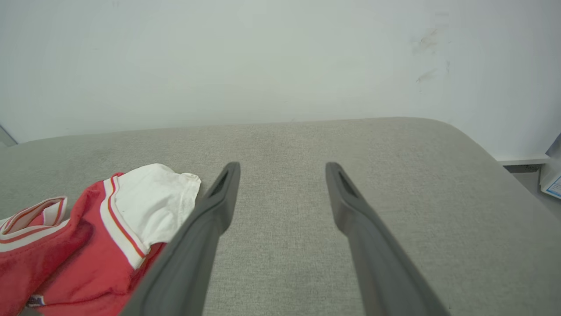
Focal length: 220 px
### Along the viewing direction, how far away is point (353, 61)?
approx. 53.0 cm

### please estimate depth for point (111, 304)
approx. 18.9 cm

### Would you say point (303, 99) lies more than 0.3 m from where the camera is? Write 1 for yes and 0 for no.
1

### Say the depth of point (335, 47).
approx. 51.4 cm

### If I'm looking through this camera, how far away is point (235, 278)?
approx. 20.6 cm

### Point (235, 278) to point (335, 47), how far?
approx. 52.1 cm

